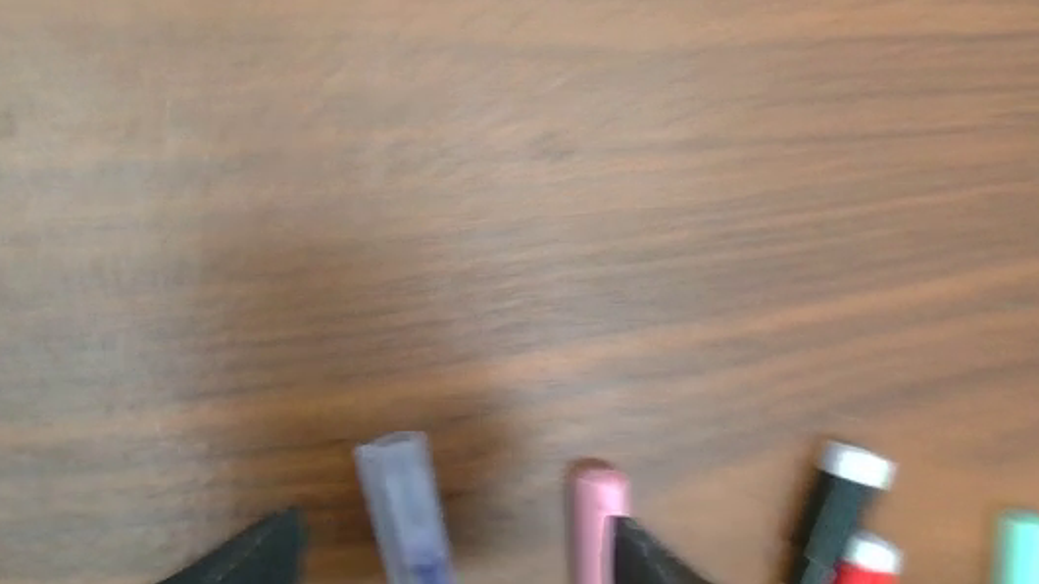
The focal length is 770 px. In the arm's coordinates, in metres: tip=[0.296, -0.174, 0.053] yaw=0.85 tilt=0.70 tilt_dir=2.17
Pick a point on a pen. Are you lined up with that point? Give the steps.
Pen: pixel (395, 463)
Where the gripper would land, going straight down: (426, 486)
Offset right in the image ≈ -0.007 m
Offset up in the image ≈ 0.005 m
Image right, in the arm's axes = (cos(yaw), sin(yaw)) = (cos(0.85), sin(0.85)) = (0.660, 0.751)
Image up, in the arm's axes = (-sin(yaw), cos(yaw)) = (-0.751, 0.660)
Move = offset right * image right + offset up * image up = -0.007 * (0.660, 0.751) + 0.005 * (-0.751, 0.660) = (-0.008, -0.002) m
Goal = tip + move = (0.296, -0.174) + (-0.008, -0.002) = (0.288, -0.176) m
Length of the move = sqrt((-0.008)^2 + (-0.002)^2) = 0.008 m
Lined up (within 0.02 m)? 0.008 < 0.02, so yes
